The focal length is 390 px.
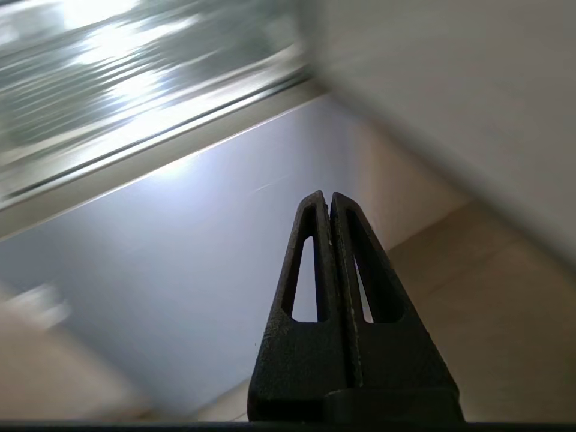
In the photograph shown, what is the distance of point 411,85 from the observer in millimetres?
419

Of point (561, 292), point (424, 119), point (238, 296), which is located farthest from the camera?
point (561, 292)

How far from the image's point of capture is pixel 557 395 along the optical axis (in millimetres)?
974

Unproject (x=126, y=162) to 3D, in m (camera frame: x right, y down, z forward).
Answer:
(-0.236, -0.079, 0.573)

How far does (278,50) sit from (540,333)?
1053 mm

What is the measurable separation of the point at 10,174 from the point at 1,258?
0.379 feet

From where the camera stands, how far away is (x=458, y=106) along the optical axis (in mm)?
366

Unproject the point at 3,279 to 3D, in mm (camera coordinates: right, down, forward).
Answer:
(-398, 90, 547)

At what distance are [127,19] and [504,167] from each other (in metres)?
0.486

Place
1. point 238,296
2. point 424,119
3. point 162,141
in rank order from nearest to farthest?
point 424,119 < point 162,141 < point 238,296

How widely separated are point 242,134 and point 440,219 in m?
0.952

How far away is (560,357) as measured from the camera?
3.385 feet

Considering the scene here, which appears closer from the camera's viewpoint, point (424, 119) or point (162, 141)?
point (424, 119)

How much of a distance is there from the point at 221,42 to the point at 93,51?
0.178 m

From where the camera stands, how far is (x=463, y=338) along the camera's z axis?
1.102 metres

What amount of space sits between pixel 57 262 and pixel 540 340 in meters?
1.195

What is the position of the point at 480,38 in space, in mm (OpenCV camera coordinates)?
(158, -146, 314)

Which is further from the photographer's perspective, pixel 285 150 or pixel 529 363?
pixel 529 363

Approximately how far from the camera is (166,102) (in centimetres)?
58.4

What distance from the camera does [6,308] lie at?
26.43 inches

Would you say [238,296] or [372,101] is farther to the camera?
[238,296]

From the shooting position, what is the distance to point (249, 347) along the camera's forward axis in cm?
98.9

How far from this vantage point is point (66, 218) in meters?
0.538
